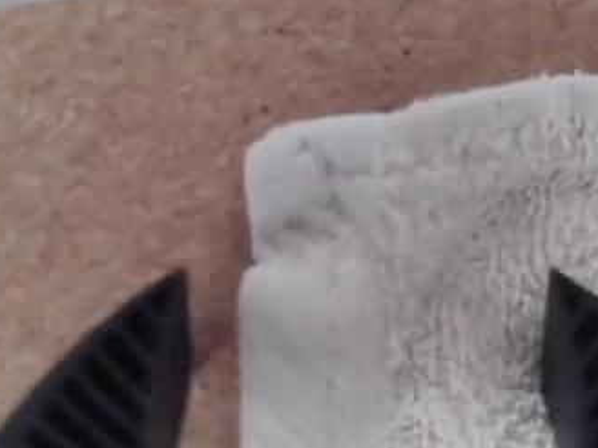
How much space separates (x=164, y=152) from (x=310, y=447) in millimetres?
41

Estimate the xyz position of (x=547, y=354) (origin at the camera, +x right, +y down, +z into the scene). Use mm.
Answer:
(29, 15, 115)

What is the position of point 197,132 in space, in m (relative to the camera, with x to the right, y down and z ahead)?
(-0.013, -0.012, 0.128)

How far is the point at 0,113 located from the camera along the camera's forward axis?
0.425 ft

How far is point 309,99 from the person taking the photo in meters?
0.128

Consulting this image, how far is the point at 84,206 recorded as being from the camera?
12.7 centimetres

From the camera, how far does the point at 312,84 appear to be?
128mm

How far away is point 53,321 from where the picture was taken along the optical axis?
126 mm

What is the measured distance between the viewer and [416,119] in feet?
0.400

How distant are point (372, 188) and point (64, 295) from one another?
0.042 m

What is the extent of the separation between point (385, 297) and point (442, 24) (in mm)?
36

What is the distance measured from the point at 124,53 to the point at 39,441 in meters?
0.056

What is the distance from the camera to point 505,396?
0.122 metres

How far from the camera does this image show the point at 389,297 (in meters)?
0.122

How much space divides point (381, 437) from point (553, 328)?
0.025 m

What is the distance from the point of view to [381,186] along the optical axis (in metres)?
0.122

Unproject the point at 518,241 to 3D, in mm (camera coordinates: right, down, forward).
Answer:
(27, 2, 123)

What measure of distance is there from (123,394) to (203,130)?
39 millimetres
